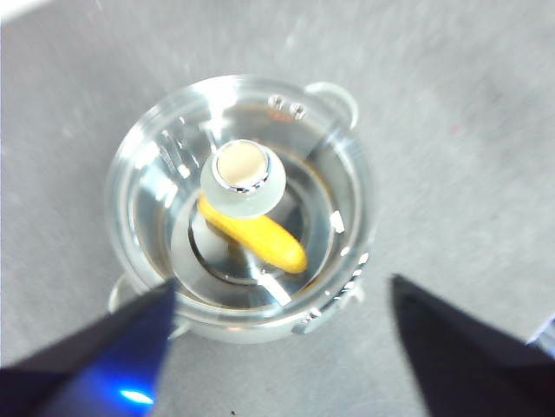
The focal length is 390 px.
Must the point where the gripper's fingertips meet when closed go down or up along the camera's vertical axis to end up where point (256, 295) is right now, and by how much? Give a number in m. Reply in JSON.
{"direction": "down", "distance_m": 0.067}

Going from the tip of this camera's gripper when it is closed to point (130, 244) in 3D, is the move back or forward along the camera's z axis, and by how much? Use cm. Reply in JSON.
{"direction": "forward", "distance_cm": 20.7}

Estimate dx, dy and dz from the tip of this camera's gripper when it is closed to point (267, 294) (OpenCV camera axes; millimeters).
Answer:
(-18, 65, 291)

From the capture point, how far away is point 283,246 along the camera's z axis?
1.292 ft

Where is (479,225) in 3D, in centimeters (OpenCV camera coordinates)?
(24.8, 2.1, 50.3)

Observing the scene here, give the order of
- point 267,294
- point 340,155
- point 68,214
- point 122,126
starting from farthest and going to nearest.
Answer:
point 122,126 > point 68,214 > point 267,294 > point 340,155

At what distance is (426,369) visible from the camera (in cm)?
10.7

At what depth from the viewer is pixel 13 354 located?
1.404ft

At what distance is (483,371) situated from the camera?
0.081 metres

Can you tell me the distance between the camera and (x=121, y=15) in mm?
594

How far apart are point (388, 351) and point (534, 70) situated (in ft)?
1.542

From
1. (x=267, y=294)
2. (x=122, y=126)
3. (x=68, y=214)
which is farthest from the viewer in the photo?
(x=122, y=126)

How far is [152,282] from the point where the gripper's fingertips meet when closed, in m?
0.227

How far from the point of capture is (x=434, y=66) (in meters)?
0.586

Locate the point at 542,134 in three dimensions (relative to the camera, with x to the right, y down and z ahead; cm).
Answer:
(36.1, -10.4, 55.2)

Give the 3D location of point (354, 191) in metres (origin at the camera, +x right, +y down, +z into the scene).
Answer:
(0.068, -0.017, 0.383)

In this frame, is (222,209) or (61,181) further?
(61,181)

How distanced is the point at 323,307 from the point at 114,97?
0.413m

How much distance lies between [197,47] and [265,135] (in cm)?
24.2

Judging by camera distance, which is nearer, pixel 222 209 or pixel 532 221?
pixel 222 209

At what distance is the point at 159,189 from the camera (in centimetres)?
39.7

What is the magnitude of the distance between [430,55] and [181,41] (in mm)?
369

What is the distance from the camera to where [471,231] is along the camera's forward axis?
50.0cm

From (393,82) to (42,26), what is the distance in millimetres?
524

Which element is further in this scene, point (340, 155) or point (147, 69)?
point (147, 69)

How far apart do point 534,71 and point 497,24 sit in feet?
0.316

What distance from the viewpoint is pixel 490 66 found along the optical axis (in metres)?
0.589
